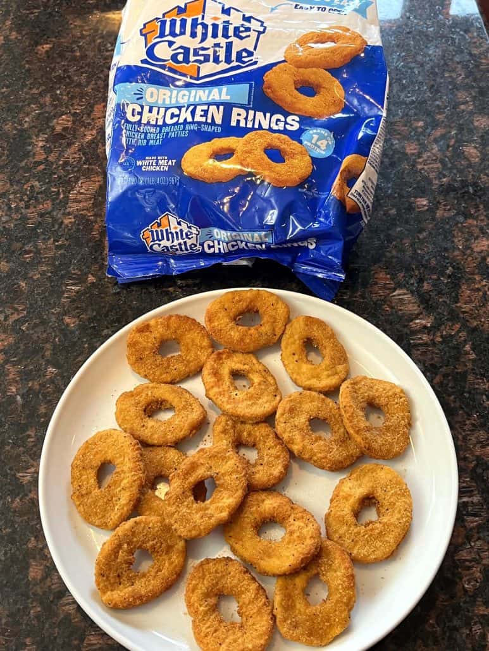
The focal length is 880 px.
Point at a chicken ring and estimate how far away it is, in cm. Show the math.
Position in the image: (325, 611)
Opposite edges: (293, 640), (343, 550)
Span in the image = sqrt((343 - 293)^2 + (640 - 550)^2) = 103 px
True span ≈ 6.3 cm
Depth = focal length * true span / span in the image = 880 * 6.3 / 103 = 53.8 cm
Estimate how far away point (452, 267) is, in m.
0.663
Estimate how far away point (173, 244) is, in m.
0.633
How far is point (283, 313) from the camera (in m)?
0.622
